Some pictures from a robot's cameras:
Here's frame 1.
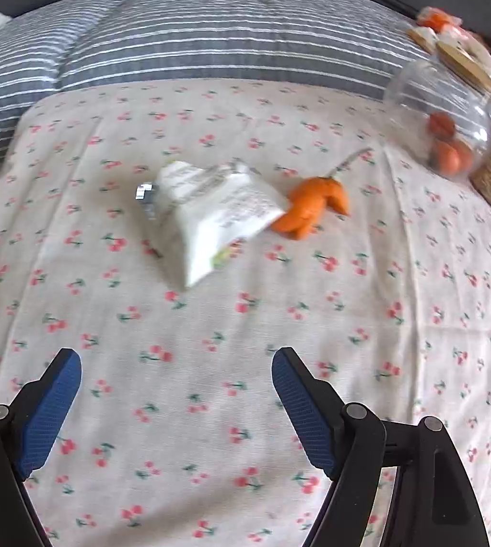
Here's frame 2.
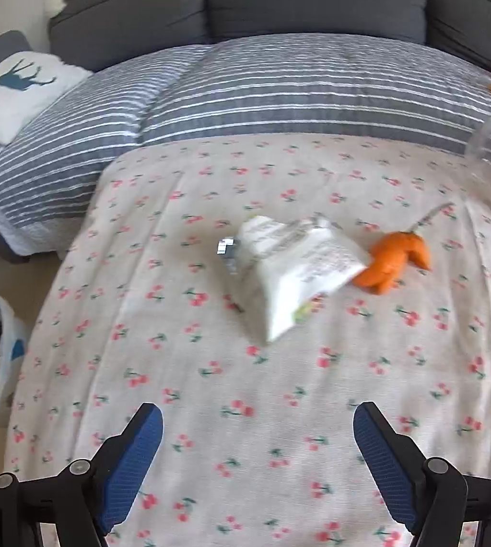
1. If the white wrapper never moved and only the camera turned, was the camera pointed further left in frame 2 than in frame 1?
yes
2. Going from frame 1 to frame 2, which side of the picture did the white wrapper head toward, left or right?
right
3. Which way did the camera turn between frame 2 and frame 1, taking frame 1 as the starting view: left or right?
left
